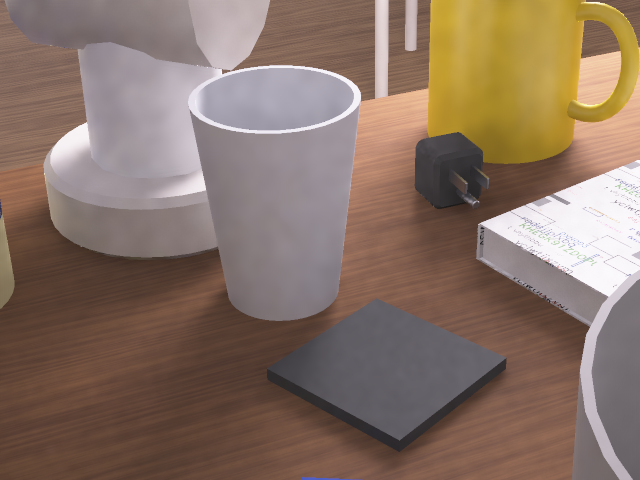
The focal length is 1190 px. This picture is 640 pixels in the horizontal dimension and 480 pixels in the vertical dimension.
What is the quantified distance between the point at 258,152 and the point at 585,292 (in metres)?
0.162

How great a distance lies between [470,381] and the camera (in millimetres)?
492

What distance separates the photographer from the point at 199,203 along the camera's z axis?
1.908ft

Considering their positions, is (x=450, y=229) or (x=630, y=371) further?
(x=450, y=229)

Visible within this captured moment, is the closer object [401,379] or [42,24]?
[401,379]

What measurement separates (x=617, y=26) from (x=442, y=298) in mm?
196

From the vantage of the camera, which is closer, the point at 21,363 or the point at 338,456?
the point at 338,456

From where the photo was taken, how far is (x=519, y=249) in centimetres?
56.3

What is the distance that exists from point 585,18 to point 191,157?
0.232 m

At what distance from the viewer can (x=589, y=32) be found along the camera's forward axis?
292.0 centimetres

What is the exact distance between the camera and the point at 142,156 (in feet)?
1.941

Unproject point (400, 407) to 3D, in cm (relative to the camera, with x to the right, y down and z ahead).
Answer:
(3.2, 6.8, 47.8)

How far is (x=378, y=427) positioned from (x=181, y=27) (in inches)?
7.94

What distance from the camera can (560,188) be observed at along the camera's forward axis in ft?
2.143

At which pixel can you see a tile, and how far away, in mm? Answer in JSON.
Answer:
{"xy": [387, 372], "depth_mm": 499}

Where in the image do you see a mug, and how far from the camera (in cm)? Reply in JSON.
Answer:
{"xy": [518, 73], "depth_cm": 65.4}

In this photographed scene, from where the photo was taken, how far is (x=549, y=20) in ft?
2.106

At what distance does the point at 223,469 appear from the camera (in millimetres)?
457

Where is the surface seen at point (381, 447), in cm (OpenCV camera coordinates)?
(2.4, 8.2, 46.6)
